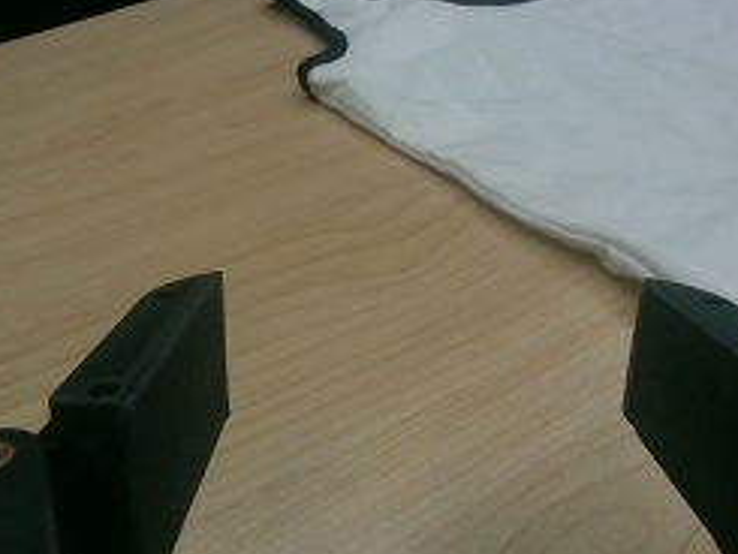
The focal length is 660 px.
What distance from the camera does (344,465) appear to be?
14.9 centimetres

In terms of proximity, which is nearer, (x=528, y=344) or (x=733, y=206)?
(x=528, y=344)

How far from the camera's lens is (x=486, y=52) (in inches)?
11.96

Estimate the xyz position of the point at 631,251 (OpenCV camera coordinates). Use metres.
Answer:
(0.073, -0.007, 0.182)

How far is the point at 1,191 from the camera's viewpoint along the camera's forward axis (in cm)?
27.8

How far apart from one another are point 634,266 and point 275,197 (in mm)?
126

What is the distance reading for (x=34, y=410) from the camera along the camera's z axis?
17.7 cm

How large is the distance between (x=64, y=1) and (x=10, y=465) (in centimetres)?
185.6

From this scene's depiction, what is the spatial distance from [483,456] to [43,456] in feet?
0.334

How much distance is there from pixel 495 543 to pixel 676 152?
151 millimetres

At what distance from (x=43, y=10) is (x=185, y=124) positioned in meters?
1.607

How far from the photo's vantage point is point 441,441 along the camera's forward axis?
0.494 feet

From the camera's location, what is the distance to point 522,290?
184 mm

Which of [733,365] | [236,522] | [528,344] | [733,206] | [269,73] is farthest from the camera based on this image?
[269,73]

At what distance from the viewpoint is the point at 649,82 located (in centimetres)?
25.9

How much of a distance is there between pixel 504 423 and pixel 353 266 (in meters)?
0.073

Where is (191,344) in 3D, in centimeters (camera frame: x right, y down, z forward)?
(-2.3, 0.9, 8.6)

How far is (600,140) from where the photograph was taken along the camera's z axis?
0.762 feet

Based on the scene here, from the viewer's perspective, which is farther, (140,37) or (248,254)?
(140,37)

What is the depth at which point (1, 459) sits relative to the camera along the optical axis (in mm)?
64

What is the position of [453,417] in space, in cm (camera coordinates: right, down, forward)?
(2.0, 3.3, 15.5)

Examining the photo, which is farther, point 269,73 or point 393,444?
point 269,73

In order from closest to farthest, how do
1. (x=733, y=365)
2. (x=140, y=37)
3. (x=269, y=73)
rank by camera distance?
(x=733, y=365) < (x=269, y=73) < (x=140, y=37)
